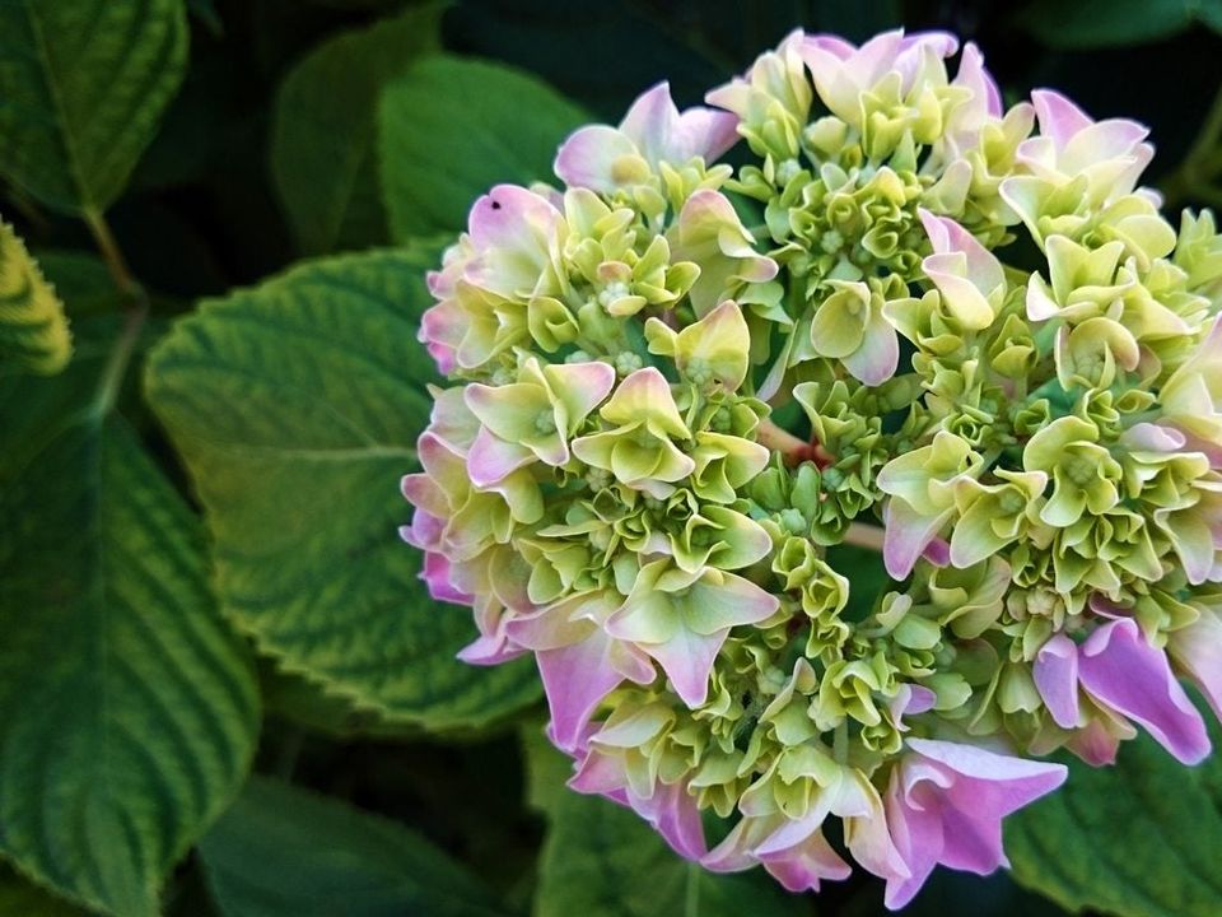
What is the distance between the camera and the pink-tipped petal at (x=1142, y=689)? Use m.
0.291

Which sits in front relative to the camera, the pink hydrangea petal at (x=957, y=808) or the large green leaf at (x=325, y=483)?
pink hydrangea petal

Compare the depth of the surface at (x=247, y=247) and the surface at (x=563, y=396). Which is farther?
surface at (x=247, y=247)

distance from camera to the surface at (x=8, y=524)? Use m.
0.420

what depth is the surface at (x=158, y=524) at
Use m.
0.420

